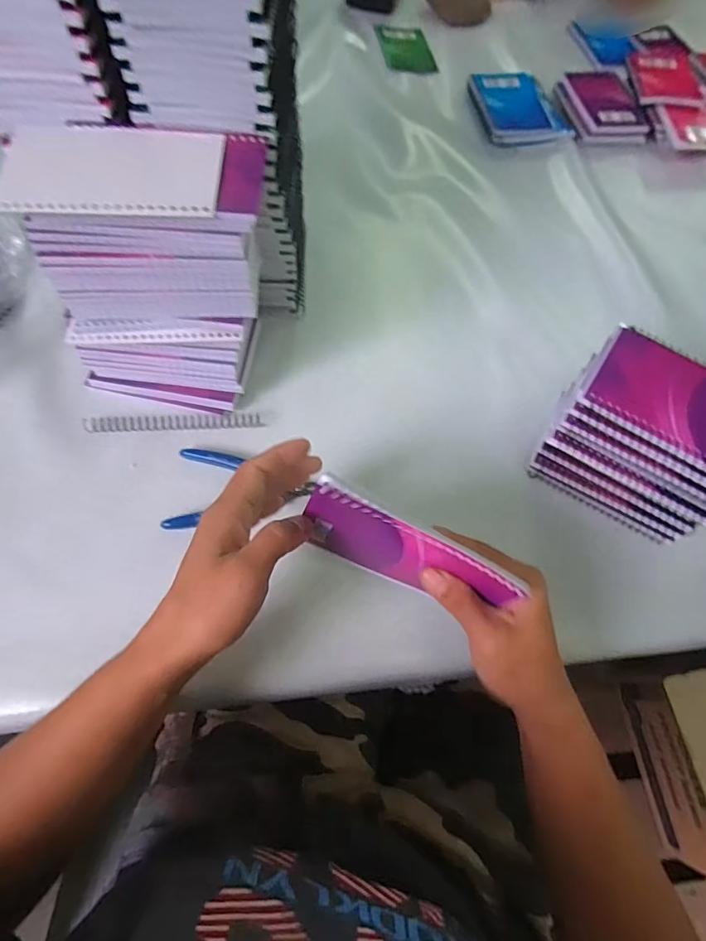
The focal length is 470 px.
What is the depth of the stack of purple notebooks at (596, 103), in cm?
63.4
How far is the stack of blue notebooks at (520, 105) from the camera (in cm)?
62.2
